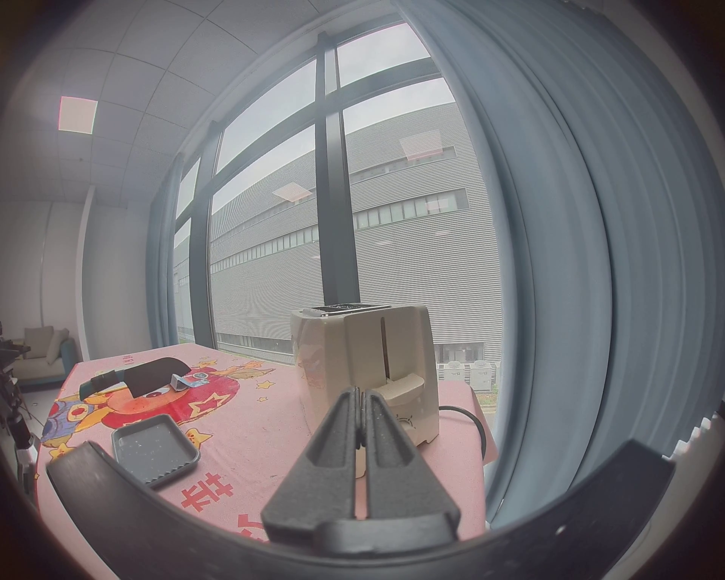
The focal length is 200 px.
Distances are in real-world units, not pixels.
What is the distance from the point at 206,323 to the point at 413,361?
1.856 m

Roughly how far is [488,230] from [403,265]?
286 mm

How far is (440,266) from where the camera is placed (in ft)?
1.913

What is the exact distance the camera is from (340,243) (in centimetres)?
71.6

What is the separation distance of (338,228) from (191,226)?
1604 mm

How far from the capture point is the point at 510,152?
0.336 metres

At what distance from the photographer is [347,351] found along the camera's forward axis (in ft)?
0.512

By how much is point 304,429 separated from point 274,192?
109.8cm

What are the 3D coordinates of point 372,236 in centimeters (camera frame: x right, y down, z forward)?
(3.3, -18.8, 68.2)

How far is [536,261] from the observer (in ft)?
1.120

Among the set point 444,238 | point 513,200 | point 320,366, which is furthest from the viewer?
point 444,238

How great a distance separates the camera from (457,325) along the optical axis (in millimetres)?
575

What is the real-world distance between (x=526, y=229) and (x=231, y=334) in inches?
65.75

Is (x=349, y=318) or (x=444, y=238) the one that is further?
(x=444, y=238)

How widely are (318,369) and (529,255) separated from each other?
46.3cm

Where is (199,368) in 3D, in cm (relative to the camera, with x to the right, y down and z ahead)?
(-46.8, 22.6, 44.3)

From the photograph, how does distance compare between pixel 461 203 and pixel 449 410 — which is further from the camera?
pixel 461 203

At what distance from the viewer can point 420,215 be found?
1.954ft

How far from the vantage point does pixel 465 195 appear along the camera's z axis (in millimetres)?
521

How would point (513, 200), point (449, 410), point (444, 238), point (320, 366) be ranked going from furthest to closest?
point (444, 238)
point (513, 200)
point (449, 410)
point (320, 366)

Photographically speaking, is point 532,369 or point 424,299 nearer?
point 532,369

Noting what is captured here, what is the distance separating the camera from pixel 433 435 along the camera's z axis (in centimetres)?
18.6

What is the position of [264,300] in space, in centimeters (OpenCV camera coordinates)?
(-54.7, 5.5, 103.6)
